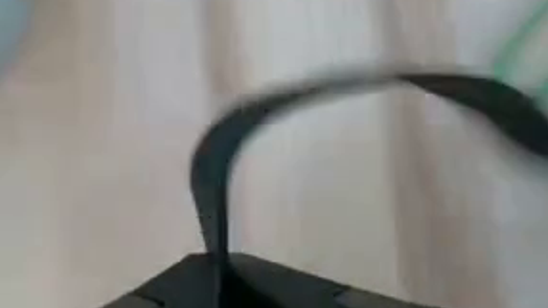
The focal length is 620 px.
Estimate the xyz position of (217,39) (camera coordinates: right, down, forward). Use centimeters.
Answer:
(-1.7, -3.4, 18.5)

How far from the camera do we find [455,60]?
18.1 centimetres

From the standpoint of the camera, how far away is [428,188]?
0.581 ft

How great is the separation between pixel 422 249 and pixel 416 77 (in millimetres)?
47

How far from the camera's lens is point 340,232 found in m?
0.177

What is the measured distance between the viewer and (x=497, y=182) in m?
0.177

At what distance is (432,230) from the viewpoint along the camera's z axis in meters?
0.176

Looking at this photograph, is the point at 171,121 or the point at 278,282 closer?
the point at 278,282

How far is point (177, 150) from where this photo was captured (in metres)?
0.182

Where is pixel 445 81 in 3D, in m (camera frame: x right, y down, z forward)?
(0.045, -0.020, 0.180)

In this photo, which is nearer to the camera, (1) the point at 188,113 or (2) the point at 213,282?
(2) the point at 213,282

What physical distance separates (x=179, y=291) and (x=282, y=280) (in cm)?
1.5

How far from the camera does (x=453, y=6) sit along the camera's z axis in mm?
183

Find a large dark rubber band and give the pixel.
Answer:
(510, 111)

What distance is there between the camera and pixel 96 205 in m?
0.181

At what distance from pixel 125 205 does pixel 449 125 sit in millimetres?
93

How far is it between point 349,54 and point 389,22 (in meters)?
0.014
